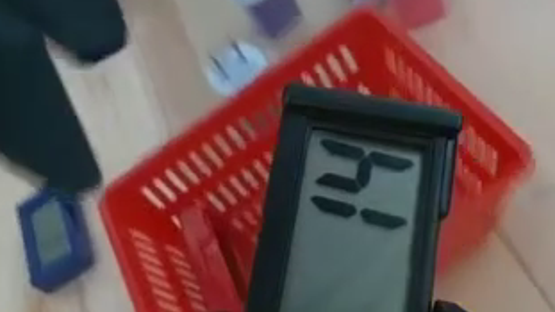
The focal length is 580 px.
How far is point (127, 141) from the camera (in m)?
0.363
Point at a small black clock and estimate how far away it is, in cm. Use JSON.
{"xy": [347, 266], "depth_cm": 10.4}
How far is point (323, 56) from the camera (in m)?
0.259
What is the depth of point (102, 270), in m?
0.324
